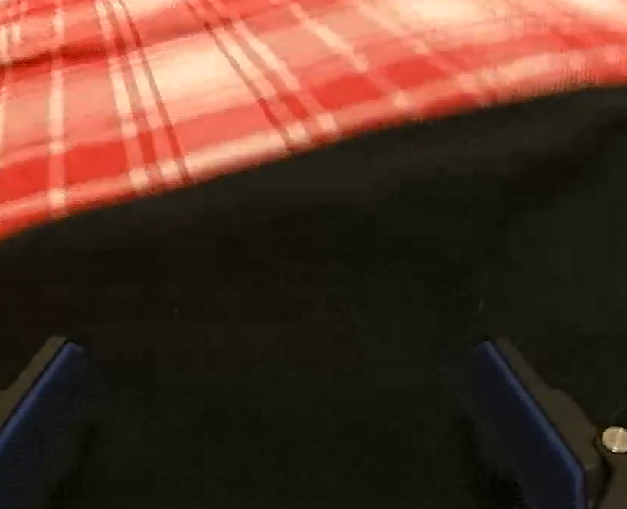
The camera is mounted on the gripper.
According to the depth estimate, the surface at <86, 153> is 210mm from the camera.
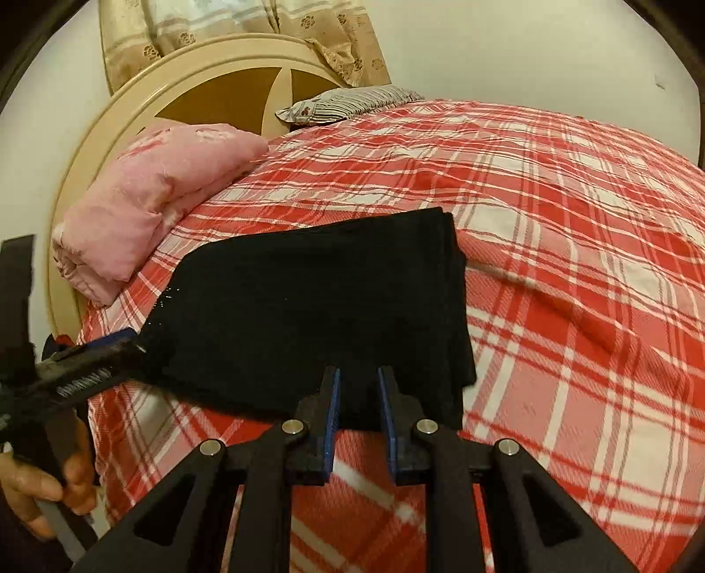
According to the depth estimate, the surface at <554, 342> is 137mm from the camera.
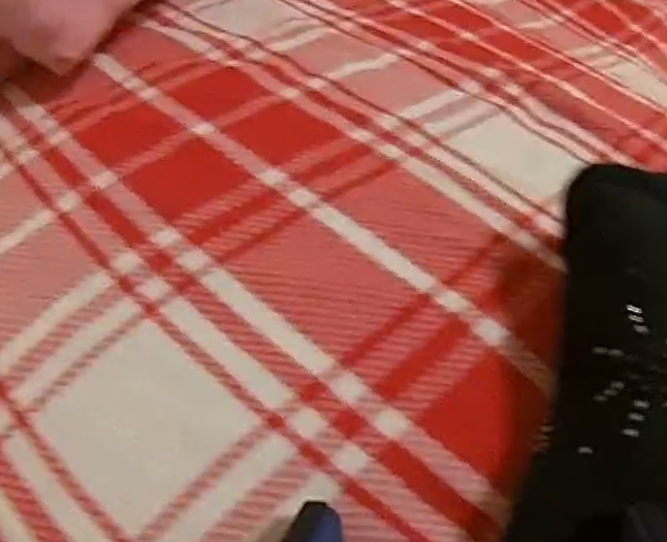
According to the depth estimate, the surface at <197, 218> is 184mm from the camera.
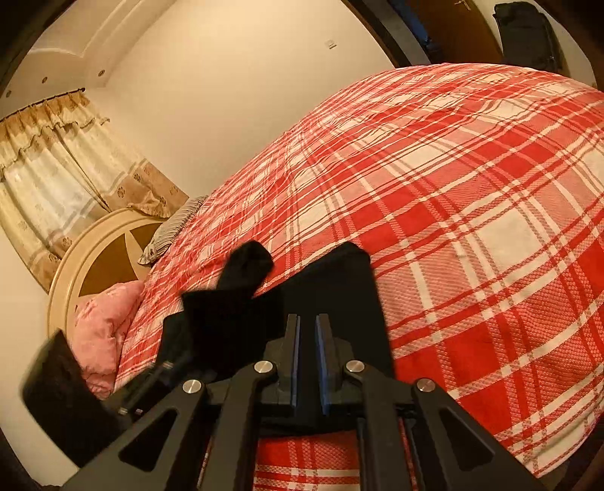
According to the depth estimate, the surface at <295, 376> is 78mm from the camera.
